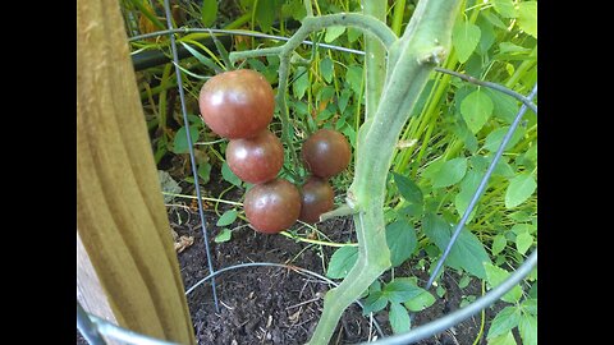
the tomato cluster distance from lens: 337 millimeters
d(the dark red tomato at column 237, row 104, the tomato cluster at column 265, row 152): 35 millimeters
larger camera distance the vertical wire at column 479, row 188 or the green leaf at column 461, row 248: the green leaf
